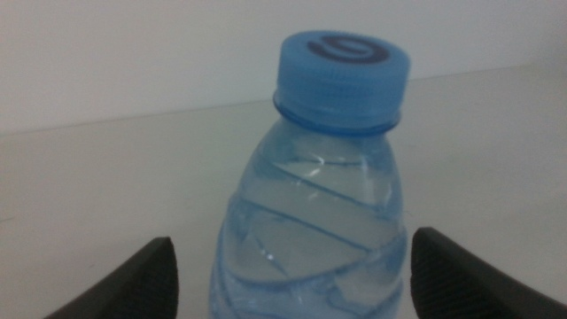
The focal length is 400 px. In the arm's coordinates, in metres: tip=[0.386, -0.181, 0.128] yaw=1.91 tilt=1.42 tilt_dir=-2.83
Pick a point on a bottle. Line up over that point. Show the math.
Bottle: at (312, 244)
Where the gripper would land: below the image
Gap right in the image ≈ 0.030 m
Gap up in the image ≈ 0.128 m
Image right, in the arm's axes = (cos(yaw), sin(yaw)) = (cos(1.91), sin(1.91)) = (-0.333, 0.943)
Image up, in the arm's axes = (-sin(yaw), cos(yaw)) = (-0.943, -0.333)
Move = gap right × image right + gap up × image up = 0.030 × (-0.333, 0.943) + 0.128 × (-0.943, -0.333) = (-0.131, -0.014) m
Target = tip + move = (0.386, -0.181) + (-0.131, -0.014) = (0.255, -0.195) m
Distance to move = √((-0.131)² + (-0.014)²) = 0.132 m
Lined up already (within 0.02 m)? 0.132 ≥ 0.02, so no
